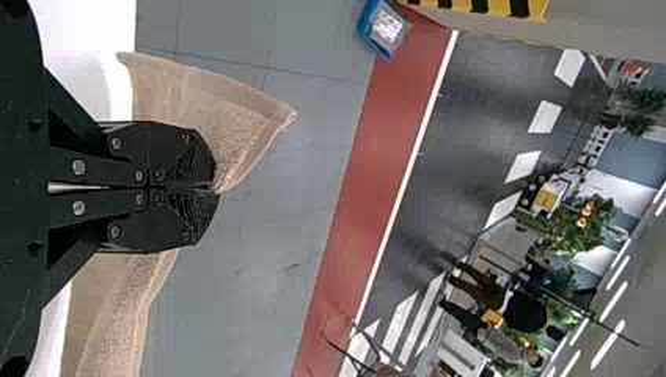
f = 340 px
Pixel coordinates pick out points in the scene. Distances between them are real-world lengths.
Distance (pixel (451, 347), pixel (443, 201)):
4.6 m
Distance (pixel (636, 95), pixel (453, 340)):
9.7 m
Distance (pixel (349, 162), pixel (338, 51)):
0.7 m
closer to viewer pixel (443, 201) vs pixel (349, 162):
Pixel (349, 162)
